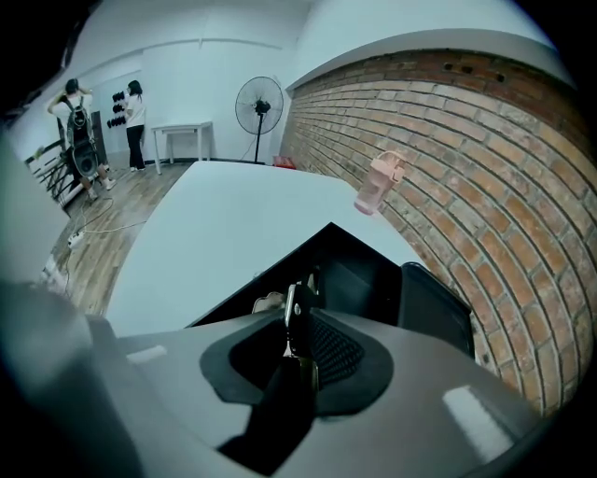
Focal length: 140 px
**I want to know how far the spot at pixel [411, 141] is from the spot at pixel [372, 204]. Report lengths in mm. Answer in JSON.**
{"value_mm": 346}

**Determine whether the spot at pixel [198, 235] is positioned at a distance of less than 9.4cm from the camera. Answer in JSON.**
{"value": false}

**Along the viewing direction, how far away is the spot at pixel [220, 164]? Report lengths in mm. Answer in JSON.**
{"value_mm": 402}

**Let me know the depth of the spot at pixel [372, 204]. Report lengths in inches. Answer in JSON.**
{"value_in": 15.4}

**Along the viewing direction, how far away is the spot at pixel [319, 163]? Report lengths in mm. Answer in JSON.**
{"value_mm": 1064}

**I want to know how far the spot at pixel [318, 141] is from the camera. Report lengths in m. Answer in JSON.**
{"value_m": 1.066}

